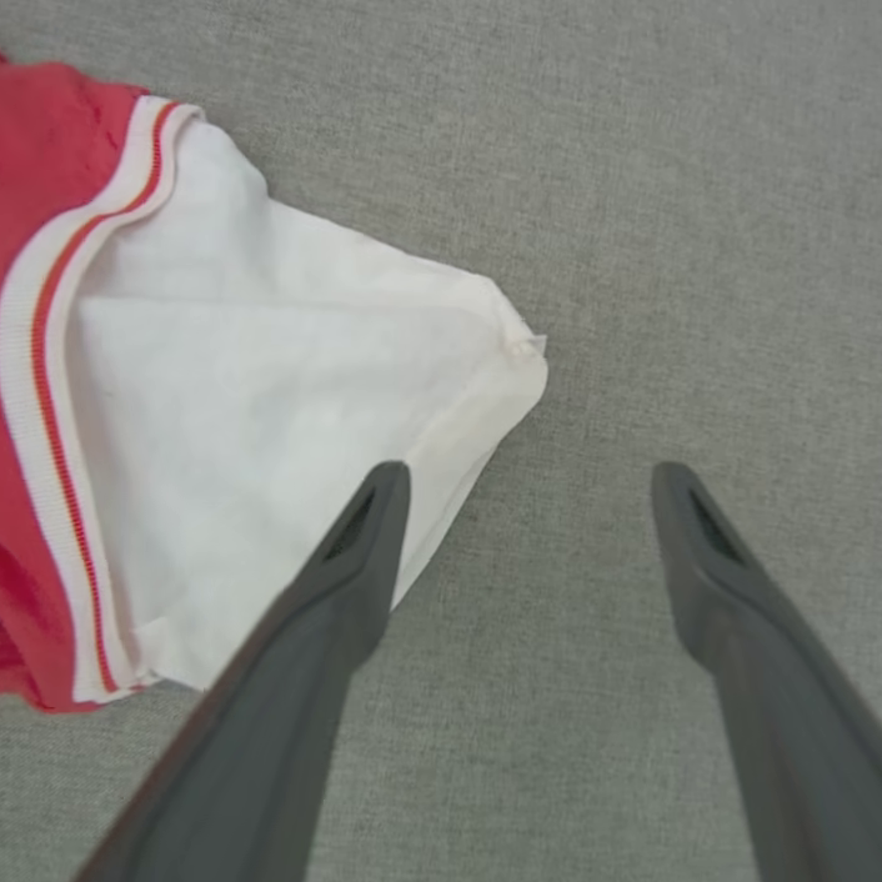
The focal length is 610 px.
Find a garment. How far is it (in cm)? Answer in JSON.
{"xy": [81, 366], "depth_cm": 13.7}
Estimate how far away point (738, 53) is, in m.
0.216
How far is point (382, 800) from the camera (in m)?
0.169
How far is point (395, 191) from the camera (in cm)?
18.1
